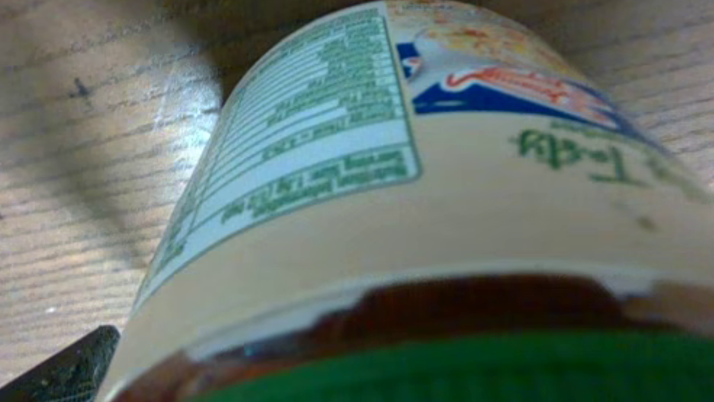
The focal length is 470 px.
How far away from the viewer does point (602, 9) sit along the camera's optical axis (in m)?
0.07

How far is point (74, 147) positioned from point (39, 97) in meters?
0.01

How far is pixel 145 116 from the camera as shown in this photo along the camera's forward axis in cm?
8.2

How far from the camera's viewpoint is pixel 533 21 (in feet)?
0.25

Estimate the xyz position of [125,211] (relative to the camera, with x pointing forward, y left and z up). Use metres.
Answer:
(0.095, 0.048, -0.002)

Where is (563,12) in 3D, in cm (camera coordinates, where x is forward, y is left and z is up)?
(7.4, -3.2, 3.0)

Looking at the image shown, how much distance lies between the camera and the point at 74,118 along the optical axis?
8.2cm

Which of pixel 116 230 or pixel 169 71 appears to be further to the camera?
pixel 116 230

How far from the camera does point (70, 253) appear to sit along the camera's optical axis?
102 mm

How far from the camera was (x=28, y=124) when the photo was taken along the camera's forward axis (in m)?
0.08

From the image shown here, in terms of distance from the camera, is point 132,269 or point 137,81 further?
point 132,269

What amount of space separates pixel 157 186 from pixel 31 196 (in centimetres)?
2.7

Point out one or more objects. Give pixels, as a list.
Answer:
- green-lidded jar (424, 230)

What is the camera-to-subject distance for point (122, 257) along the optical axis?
0.339 feet

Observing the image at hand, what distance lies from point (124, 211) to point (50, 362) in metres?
0.03

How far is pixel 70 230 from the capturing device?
0.10 m

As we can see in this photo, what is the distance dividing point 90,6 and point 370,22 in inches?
1.73
